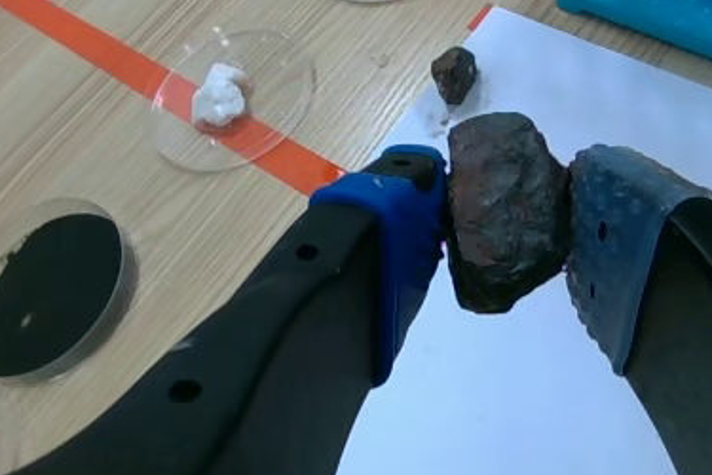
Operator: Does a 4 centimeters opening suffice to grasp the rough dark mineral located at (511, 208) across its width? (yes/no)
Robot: Yes.
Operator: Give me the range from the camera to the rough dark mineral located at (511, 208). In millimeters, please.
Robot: About 133 millimeters from the camera.
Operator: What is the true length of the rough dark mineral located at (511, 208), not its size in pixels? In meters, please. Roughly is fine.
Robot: 0.04 meters, roughly.
